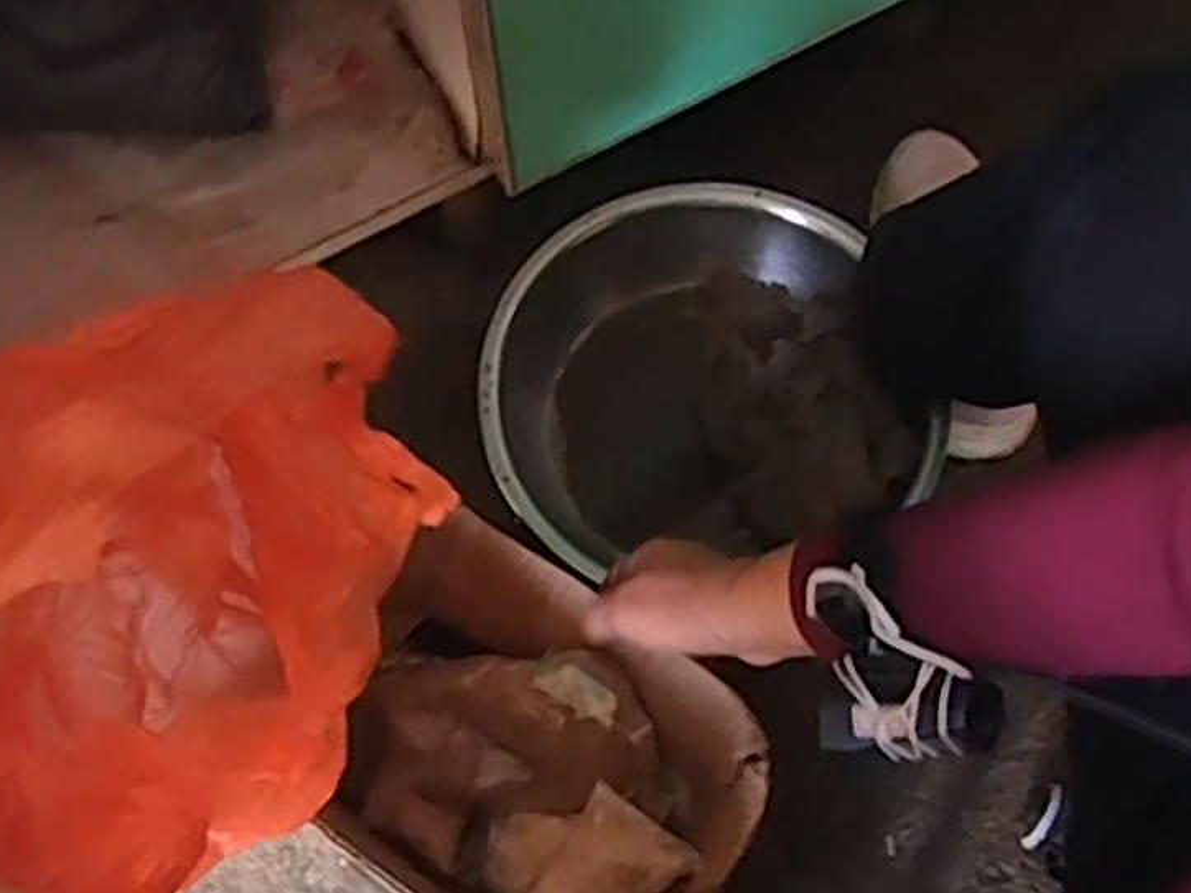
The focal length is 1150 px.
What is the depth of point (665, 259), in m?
0.747
